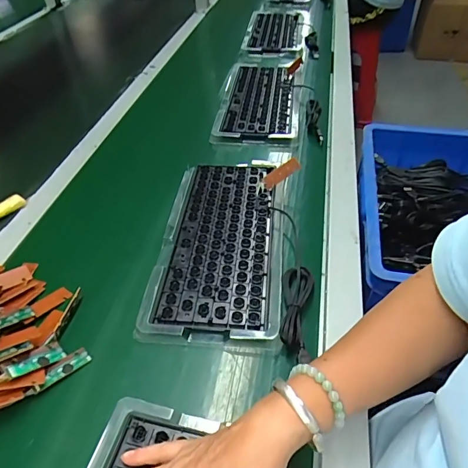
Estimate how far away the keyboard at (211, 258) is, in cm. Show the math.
Edge pixels: (211, 165), (211, 330)
Physical size ≈ 21.8 cm
Apparent size = 330 − 165 = 165 px
Focal length ≈ 400 px
Distance = focal length × physical size ÷ apparent size = 400 × 21.8 ÷ 165 = 52.8 cm
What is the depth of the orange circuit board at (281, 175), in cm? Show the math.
Edge pixels: (262, 186), (298, 161)
Physical size ≈ 6.4 cm
Apparent size = √((298 − 262)² + (186 − 161)²) = 44 px
Distance = focal length × physical size ÷ apparent size = 400 × 6.4 ÷ 44 = 58.2 cm
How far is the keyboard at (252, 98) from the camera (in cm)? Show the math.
Edge pixels: (219, 128), (292, 128)
Physical size ≈ 14.8 cm
Apparent size = 292 − 219 = 73 px
Distance = focal length × physical size ÷ apparent size = 400 × 14.8 ÷ 73 = 81.1 cm
